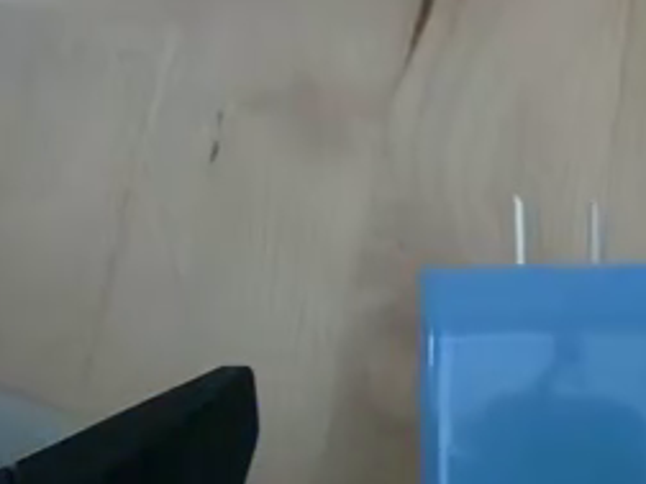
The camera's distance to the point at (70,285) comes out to 6.9 inches.
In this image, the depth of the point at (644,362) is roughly 4.7 inches.
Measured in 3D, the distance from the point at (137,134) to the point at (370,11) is 2.2 inches.
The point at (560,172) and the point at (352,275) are 1.8 inches apart.
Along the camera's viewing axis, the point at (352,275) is 6.4 inches out.
